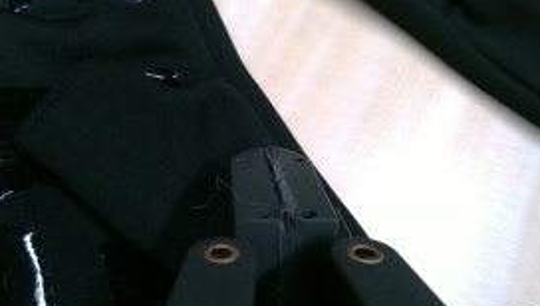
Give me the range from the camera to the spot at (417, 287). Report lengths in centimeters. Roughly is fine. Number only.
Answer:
6
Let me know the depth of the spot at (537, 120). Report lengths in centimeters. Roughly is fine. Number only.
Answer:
15
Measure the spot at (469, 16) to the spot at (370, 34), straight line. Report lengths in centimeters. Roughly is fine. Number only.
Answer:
4
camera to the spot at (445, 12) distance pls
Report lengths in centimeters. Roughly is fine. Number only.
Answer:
16
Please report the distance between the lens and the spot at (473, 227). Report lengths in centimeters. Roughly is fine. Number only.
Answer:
13
